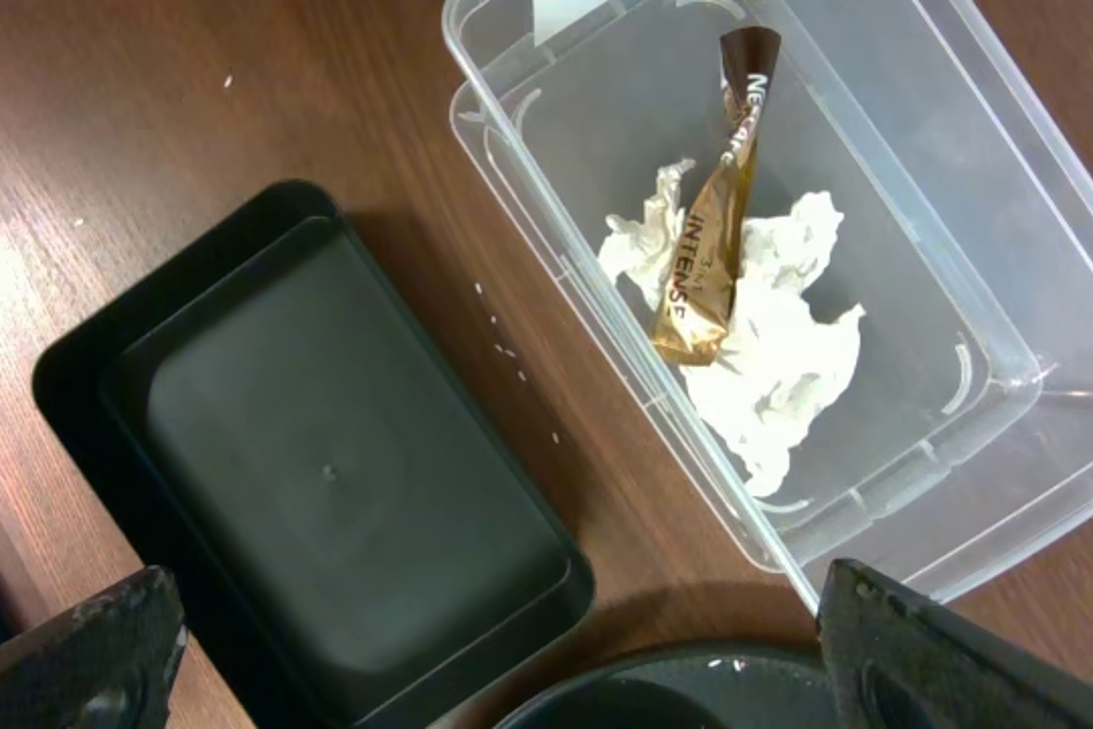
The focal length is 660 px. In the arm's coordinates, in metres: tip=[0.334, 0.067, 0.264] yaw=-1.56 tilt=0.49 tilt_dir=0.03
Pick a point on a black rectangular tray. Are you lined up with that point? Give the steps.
Black rectangular tray: at (300, 468)
Where the gripper would land: (510, 440)
Offset right in the image ≈ -0.118 m
Offset up in the image ≈ -0.018 m
Image right, in the arm's axes = (cos(yaw), sin(yaw)) = (cos(-1.56), sin(-1.56)) = (0.011, -1.000)
Image up, in the arm's axes = (-sin(yaw), cos(yaw)) = (1.000, 0.011)
Move = offset right × image right + offset up × image up = -0.118 × (0.011, -1.000) + (-0.018) × (1.000, 0.011) = (-0.019, 0.118) m
New position = tip + move = (0.334, 0.067) + (-0.019, 0.118) = (0.315, 0.185) m
Distance to move = √((-0.019)² + 0.118²) = 0.120 m
Lined up (within 0.02 m)? 0.120 ≥ 0.02, so no
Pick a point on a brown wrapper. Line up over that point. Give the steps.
Brown wrapper: at (693, 316)
Where the gripper would land: (510, 440)
Offset right in the image ≈ 0.092 m
Offset up in the image ≈ 0.066 m
Image right, in the arm's axes = (cos(yaw), sin(yaw)) = (cos(-1.56), sin(-1.56)) = (0.011, -1.000)
Image up, in the arm's axes = (-sin(yaw), cos(yaw)) = (1.000, 0.011)
Move = offset right × image right + offset up × image up = 0.092 × (0.011, -1.000) + 0.066 × (1.000, 0.011) = (0.067, -0.091) m
New position = tip + move = (0.334, 0.067) + (0.067, -0.091) = (0.401, -0.024) m
Distance to move = √(0.067² + (-0.091)²) = 0.113 m
Lined up to begin with (within 0.02 m)? 0.113 ≥ 0.02, so no
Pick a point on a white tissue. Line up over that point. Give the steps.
White tissue: at (778, 375)
Where the gripper would land: (510, 440)
Offset right in the image ≈ 0.138 m
Offset up in the image ≈ 0.038 m
Image right, in the arm's axes = (cos(yaw), sin(yaw)) = (cos(-1.56), sin(-1.56)) = (0.011, -1.000)
Image up, in the arm's axes = (-sin(yaw), cos(yaw)) = (1.000, 0.011)
Move = offset right × image right + offset up × image up = 0.138 × (0.011, -1.000) + 0.038 × (1.000, 0.011) = (0.040, -0.138) m
New position = tip + move = (0.334, 0.067) + (0.040, -0.138) = (0.374, -0.071) m
Distance to move = √(0.040² + (-0.138)²) = 0.144 m
Lined up to begin with (within 0.02 m)? 0.144 ≥ 0.02, so no
